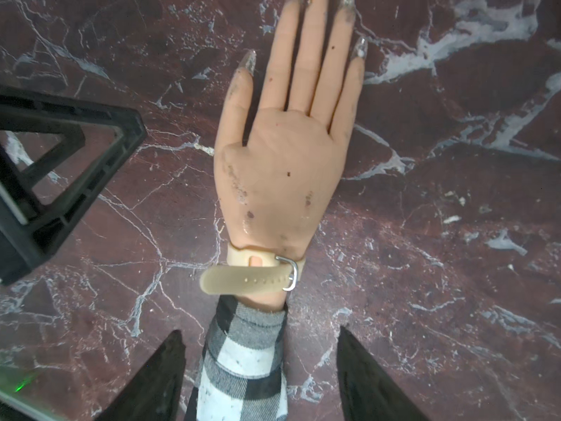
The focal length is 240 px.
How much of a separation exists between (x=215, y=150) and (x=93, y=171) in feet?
0.23

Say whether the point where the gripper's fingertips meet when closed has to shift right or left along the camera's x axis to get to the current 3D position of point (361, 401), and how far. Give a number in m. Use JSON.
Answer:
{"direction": "right", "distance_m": 0.034}

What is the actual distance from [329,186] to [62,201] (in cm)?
14.5

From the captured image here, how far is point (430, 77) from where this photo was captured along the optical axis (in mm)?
178

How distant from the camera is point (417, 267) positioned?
19.4 centimetres

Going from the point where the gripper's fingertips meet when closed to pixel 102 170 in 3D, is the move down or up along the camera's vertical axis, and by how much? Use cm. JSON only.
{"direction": "up", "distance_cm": 6.8}

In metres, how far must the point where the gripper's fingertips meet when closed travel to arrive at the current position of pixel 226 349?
0.07

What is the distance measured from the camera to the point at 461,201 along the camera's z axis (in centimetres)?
18.6

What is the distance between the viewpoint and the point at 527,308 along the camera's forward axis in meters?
0.19

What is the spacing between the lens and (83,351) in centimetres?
22.8

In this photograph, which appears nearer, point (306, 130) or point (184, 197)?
point (306, 130)

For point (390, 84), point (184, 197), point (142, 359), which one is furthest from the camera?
point (142, 359)

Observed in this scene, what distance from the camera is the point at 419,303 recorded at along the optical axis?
19.7 centimetres

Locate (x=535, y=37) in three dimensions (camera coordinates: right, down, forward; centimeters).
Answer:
(16.7, -10.7, 17.1)

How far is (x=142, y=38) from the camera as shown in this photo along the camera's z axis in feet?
0.62

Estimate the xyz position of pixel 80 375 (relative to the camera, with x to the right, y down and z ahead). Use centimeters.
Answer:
(-21.1, 16.2, 23.2)

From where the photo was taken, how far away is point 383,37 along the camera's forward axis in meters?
0.18

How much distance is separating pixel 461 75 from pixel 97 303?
35.7cm

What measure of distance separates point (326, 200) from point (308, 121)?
2.01 inches

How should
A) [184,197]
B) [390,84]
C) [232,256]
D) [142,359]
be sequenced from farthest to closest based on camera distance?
1. [142,359]
2. [184,197]
3. [390,84]
4. [232,256]

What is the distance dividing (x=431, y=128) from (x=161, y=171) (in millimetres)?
217

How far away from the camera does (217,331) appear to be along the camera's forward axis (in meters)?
0.16

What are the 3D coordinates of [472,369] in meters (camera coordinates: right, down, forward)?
(0.148, 0.115, 0.200)

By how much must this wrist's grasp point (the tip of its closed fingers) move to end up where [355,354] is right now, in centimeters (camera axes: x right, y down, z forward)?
(3.3, -0.4, -1.3)

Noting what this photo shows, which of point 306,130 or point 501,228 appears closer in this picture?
point 306,130

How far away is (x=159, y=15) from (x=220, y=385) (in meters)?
0.27

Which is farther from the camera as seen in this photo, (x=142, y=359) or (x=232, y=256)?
(x=142, y=359)
